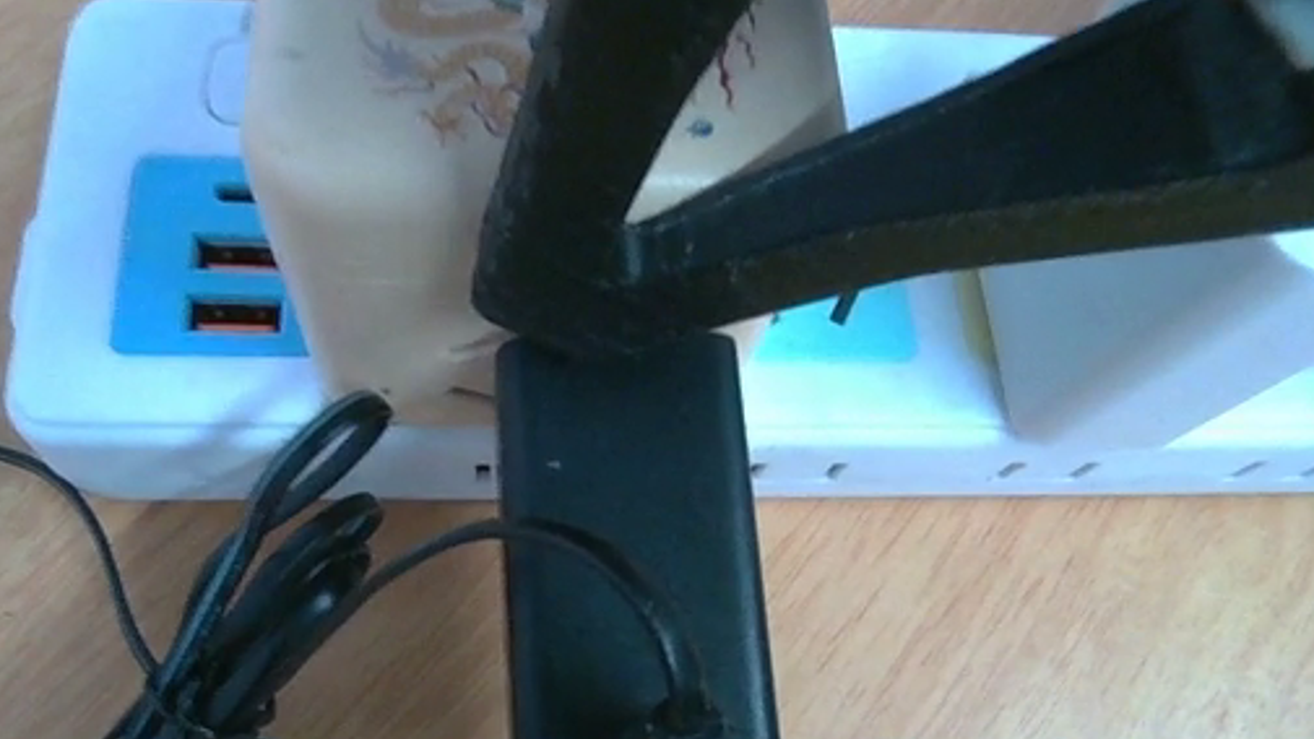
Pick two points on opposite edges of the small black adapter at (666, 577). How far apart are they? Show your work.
Real size: about 2.4 cm
Edge pixels: (507, 586), (762, 573)
Size in the image = sqrt((762 - 507)^2 + (586 - 573)^2) = 255 px
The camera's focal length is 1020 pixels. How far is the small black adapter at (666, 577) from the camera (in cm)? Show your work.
Depth = focal length * real size / size in the image = 1020 * 2.4 / 255 = 9.6 cm
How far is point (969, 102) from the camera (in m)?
0.077
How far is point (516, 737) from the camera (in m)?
0.094
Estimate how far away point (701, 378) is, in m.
0.102
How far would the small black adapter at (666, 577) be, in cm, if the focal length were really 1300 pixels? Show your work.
Depth = focal length * real size / size in the image = 1300 * 2.4 / 255 = 12.2 cm
